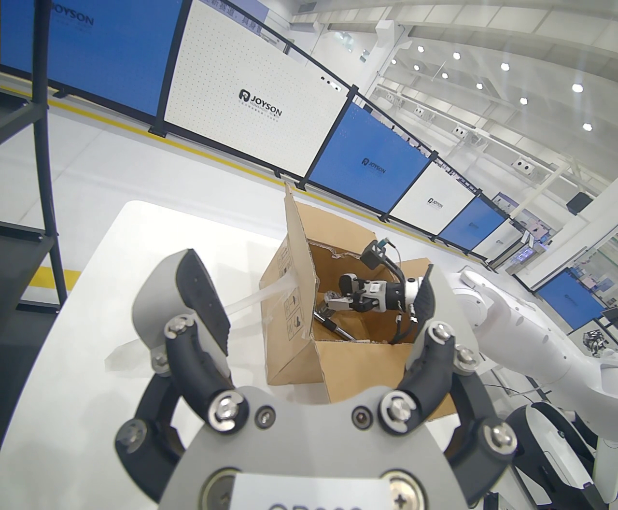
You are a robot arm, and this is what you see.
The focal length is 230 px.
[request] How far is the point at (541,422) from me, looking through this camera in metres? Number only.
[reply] 1.30
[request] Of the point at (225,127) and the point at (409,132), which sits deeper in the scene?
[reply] point at (409,132)
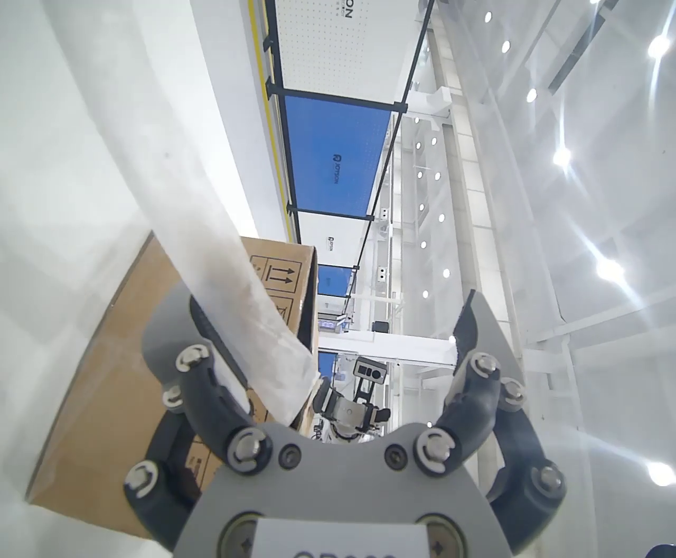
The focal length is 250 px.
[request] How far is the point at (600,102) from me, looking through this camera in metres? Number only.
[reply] 3.40
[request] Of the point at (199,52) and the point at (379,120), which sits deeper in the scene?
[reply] point at (379,120)
